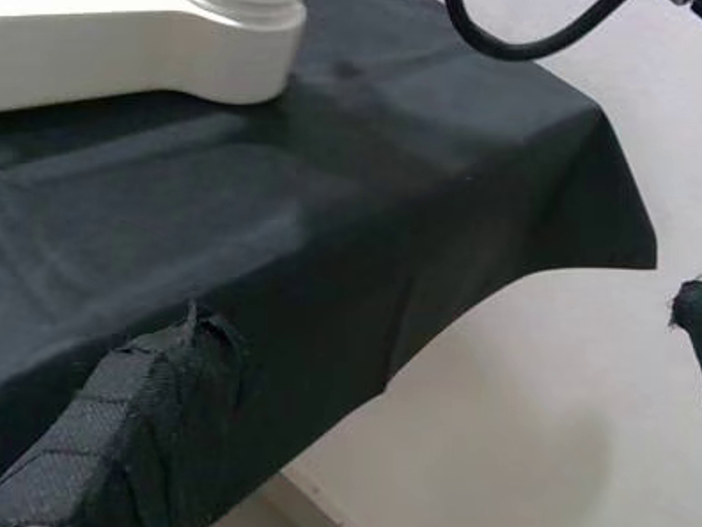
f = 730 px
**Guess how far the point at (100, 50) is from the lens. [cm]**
Maybe 26.5 cm.

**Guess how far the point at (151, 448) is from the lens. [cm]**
Maybe 7.7 cm.

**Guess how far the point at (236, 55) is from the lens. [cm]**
Maybe 29.3 cm.

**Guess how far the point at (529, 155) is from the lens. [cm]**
Maybe 36.7 cm.

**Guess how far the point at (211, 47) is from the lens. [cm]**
Maybe 28.8 cm.

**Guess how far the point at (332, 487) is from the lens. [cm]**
Maybe 85.7 cm.

